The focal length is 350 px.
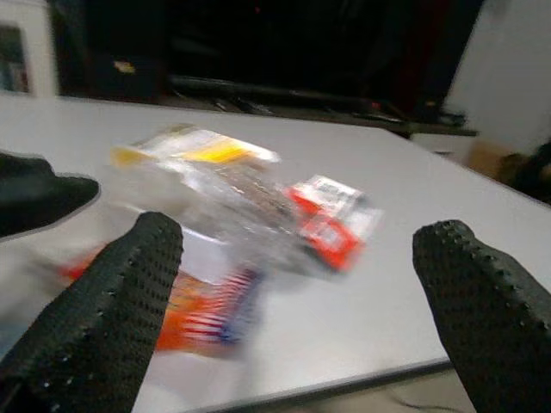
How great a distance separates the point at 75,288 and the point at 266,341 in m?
0.187

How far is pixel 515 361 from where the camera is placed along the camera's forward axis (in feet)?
0.205

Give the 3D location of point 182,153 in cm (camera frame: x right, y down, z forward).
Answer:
(-8.2, -4.3, 30.9)

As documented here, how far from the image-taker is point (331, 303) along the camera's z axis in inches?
10.89

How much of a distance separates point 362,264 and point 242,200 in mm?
155

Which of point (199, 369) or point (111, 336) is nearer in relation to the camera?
point (111, 336)

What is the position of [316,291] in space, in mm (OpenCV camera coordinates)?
(34, 74, 287)

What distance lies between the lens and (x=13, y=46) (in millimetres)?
999

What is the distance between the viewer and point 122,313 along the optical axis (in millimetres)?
66

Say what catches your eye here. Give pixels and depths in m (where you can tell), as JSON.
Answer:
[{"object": "crumpled clear plastic bag", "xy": [228, 206]}, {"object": "yellow packet", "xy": [194, 148], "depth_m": 0.317}, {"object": "white table", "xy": [413, 284]}]

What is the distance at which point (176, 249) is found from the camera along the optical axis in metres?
0.095

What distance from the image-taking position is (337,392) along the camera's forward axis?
21.5cm

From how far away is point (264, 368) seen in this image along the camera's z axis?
21.4cm

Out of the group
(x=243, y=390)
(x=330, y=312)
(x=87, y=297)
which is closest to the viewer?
(x=87, y=297)

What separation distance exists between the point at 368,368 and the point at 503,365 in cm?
17.9

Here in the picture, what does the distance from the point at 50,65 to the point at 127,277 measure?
4.062 feet

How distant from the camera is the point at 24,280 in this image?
0.755 feet

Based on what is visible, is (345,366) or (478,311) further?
(345,366)
